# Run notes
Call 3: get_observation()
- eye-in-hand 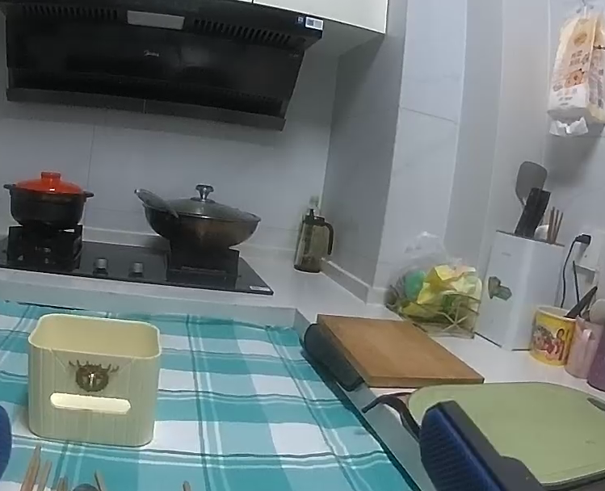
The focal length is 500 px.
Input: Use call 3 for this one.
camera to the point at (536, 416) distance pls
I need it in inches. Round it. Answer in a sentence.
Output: That's 26 inches.
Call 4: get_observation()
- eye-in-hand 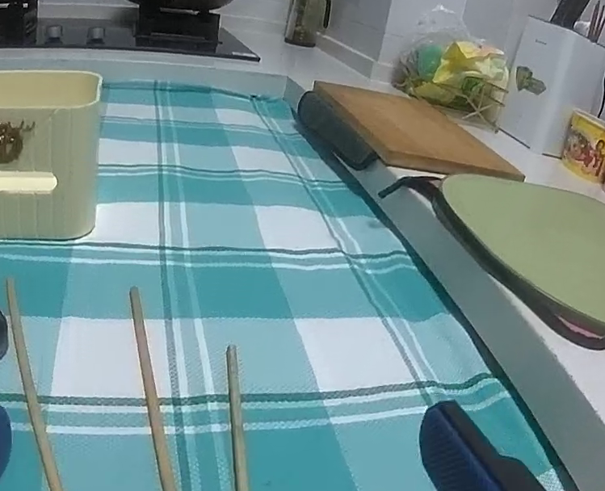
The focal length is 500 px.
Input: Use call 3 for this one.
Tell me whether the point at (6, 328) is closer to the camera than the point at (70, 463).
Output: Nope.
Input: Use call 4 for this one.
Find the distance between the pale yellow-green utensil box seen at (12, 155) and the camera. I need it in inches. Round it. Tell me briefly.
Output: Roughly 14 inches.
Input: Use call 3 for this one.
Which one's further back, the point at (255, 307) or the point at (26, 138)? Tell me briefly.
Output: The point at (26, 138), by depth.
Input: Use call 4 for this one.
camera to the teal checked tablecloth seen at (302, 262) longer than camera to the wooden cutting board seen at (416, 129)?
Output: Nope.
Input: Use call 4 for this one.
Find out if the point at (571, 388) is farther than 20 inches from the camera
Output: Nope.
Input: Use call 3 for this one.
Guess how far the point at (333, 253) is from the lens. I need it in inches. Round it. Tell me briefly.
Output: Roughly 61 inches.
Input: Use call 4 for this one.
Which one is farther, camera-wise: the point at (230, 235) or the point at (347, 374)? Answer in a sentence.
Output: The point at (230, 235) is the farther one.
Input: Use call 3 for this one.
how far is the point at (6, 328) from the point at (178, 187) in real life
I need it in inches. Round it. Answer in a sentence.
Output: My estimate is 34 inches.
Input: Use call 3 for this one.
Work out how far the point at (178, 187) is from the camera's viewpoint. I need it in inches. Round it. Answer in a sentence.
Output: Its depth is about 62 inches.
